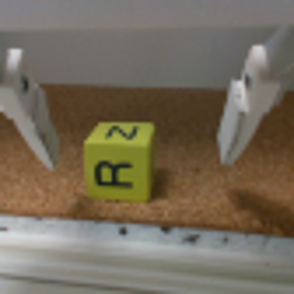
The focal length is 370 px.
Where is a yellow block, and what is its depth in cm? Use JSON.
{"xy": [117, 162], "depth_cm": 19.3}
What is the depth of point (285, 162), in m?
0.252
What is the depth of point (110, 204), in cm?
20.1
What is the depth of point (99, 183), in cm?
20.1
